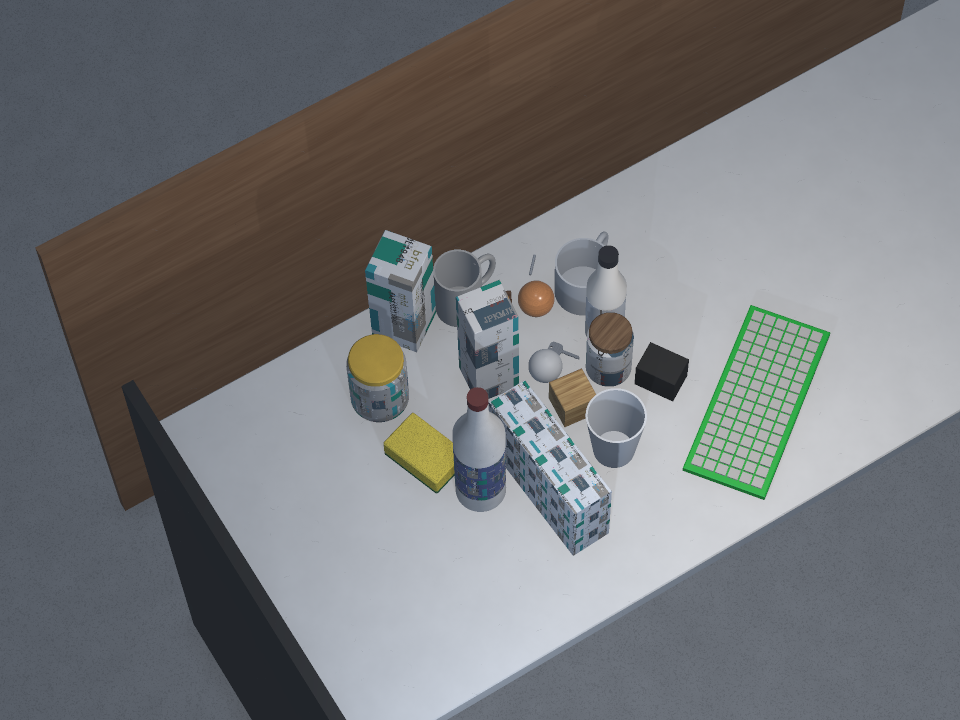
Q: What's the distance to the point at (802, 352) from the camera position in m? Leave out the unit.
A: 3.90
Q: Which has the larger distance to the camera, the point at (737, 576) or the ball at (536, 298)?
A: point at (737, 576)
Q: Compute the depth of the bottle at (605, 287) in camera coordinates. Use m. Leave out the unit.
A: 3.78
Q: Under 3 meters from the camera, the box at (661, 371)?
A: no
Q: From where this photo was taken, how far away is the point at (415, 343) in m? Leave out the unit.
A: 3.90
Q: How long would a straight line from the ball at (536, 298) to the bottle at (605, 287) be in m? Leave out the unit.
A: 0.16
Q: How far from the box at (661, 371) is the point at (415, 343) in m? Leave out the unit.
A: 0.38
Q: Camera-to-point at (681, 448) range in m? Leave out the unit.
A: 3.84
